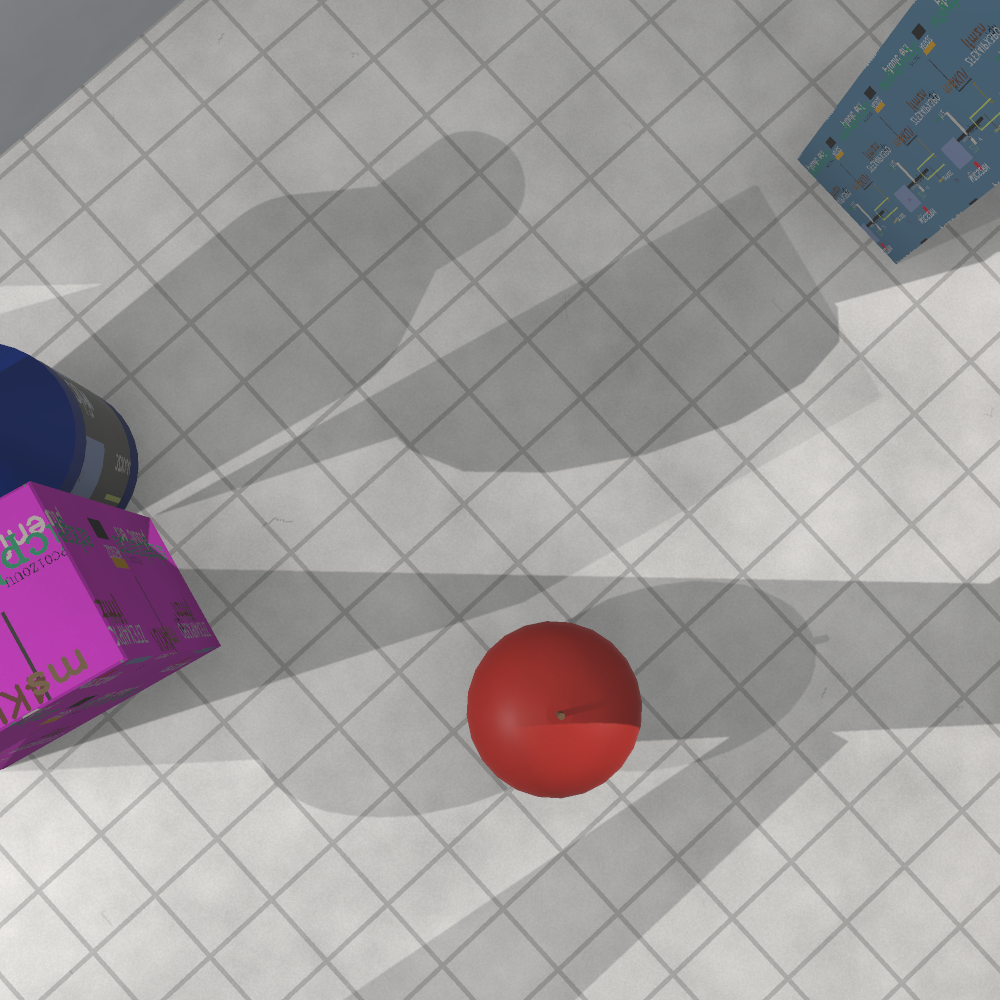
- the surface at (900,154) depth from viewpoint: 21.1 inches.
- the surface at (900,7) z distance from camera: 24.4 inches.
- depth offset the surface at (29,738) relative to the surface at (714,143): -4.2 inches.
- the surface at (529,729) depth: 20.9 inches.
